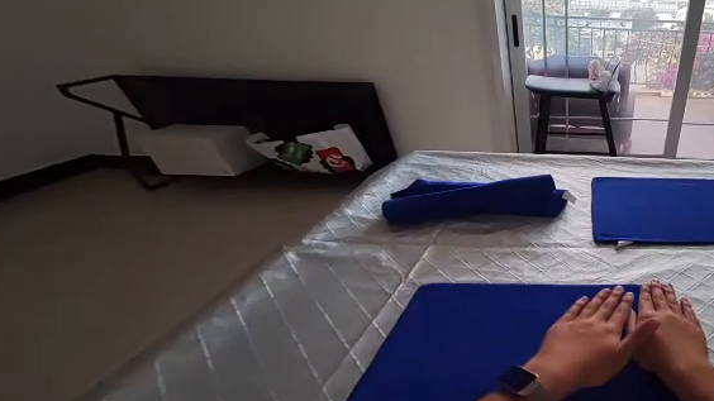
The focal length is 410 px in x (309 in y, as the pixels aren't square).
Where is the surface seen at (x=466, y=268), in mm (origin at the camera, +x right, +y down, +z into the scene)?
(135, 134, 630)

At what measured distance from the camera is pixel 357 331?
0.59 meters

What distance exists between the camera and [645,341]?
14.06 inches

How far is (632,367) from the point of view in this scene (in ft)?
1.18

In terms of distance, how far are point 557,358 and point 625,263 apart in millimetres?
246

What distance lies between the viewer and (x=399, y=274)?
66.7 centimetres

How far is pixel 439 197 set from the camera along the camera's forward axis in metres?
0.78

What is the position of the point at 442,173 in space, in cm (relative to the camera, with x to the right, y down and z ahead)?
(15.9, -7.7, 98.4)

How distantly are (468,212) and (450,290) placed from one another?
0.23 meters

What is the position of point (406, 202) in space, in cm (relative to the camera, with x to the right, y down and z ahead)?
(7.1, 0.7, 80.3)

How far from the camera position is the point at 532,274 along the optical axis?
571mm

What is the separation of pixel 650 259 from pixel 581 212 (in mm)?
201

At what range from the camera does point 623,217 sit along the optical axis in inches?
24.60

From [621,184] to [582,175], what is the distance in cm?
9.6

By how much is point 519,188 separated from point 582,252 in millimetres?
204

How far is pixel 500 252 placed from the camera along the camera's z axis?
2.101 feet

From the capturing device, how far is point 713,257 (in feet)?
1.55
